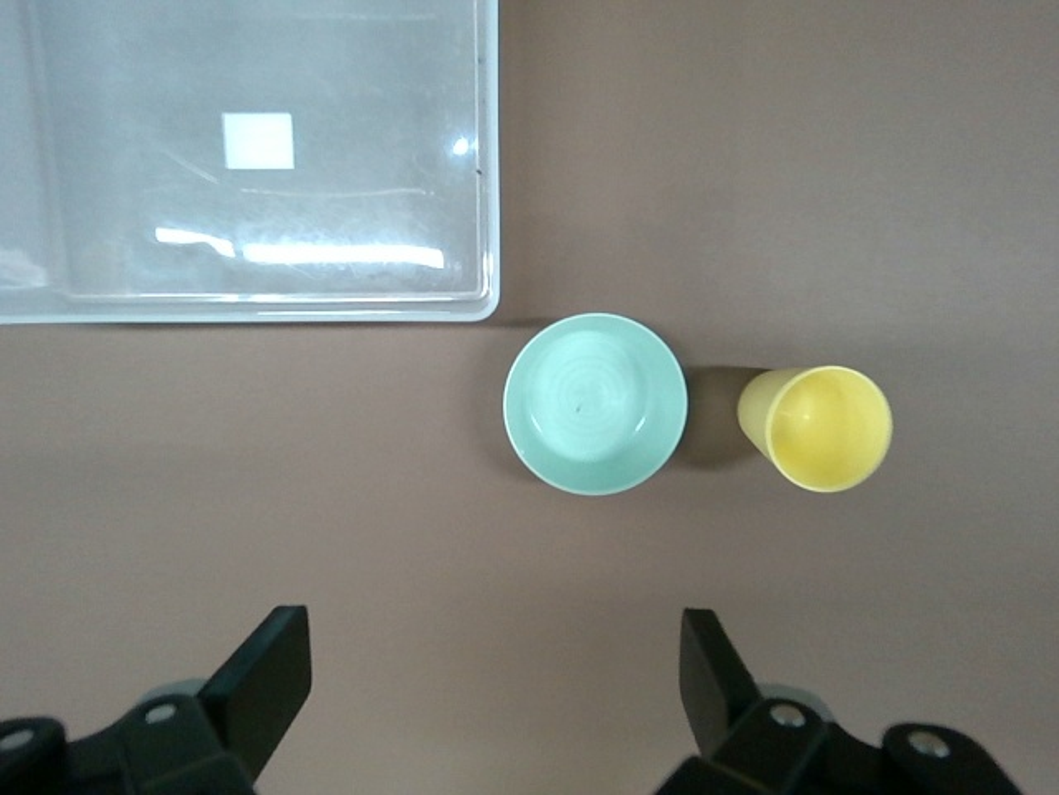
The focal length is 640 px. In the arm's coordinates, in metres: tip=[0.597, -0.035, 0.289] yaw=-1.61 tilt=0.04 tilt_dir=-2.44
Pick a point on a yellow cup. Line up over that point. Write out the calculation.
Yellow cup: at (818, 421)
Where the gripper would land: (510, 443)
Error right in the image ~ 0.216 m
Error up in the image ~ 0.014 m
Image right, in the arm's axes = (cos(yaw), sin(yaw)) = (cos(-1.61), sin(-1.61)) = (-0.039, -0.999)
Image up, in the arm's axes = (-sin(yaw), cos(yaw)) = (0.999, -0.039)
Move = error right * image right + error up * image up = 0.216 * (-0.039, -0.999) + 0.014 * (0.999, -0.039) = (0.006, -0.216) m
New position = tip + move = (0.597, -0.035) + (0.006, -0.216) = (0.603, -0.251) m
Length of the move = sqrt(0.006**2 + (-0.216)**2) = 0.216 m
Lined up before the move (within 0.02 m)? 0.216 >= 0.02, so no
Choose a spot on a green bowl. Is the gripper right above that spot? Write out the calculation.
Green bowl: at (598, 390)
Where the gripper would land: (510, 443)
Error right in the image ~ 0.063 m
Error up in the image ~ 0.037 m
Image right, in the arm's axes = (cos(yaw), sin(yaw)) = (cos(-1.61), sin(-1.61)) = (-0.039, -0.999)
Image up, in the arm's axes = (-sin(yaw), cos(yaw)) = (0.999, -0.039)
Move = error right * image right + error up * image up = 0.063 * (-0.039, -0.999) + 0.037 * (0.999, -0.039) = (0.035, -0.064) m
New position = tip + move = (0.597, -0.035) + (0.035, -0.064) = (0.632, -0.099) m
Length of the move = sqrt(0.035**2 + (-0.064)**2) = 0.073 m
Lined up (within 0.02 m)? 0.073 >= 0.02, so no
